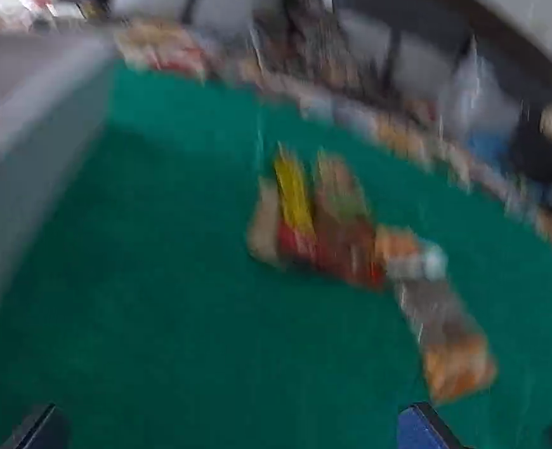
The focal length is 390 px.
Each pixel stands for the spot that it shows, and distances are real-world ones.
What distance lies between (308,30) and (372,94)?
356mm

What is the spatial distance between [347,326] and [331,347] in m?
0.029

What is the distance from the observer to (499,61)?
1.297 meters

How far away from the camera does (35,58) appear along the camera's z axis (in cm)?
31.4

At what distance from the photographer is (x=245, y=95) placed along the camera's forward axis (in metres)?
0.597

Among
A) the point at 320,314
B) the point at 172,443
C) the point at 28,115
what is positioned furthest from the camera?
the point at 320,314

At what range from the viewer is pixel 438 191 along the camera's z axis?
0.601 metres

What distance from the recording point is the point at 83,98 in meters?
0.298

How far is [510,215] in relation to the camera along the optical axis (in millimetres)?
706

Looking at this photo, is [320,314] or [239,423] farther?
[320,314]

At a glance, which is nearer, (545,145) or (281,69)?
(281,69)

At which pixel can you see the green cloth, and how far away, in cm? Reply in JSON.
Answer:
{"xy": [194, 364], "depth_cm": 22.0}

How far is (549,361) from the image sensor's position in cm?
38.1

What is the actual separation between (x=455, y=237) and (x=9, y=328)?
1.664 feet

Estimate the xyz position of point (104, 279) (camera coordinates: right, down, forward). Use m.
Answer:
(-0.114, 0.035, 0.242)

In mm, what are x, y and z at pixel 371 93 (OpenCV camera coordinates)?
(271, -374, 1042)

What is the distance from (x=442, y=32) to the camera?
1.248 meters

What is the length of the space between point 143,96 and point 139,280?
0.319 metres
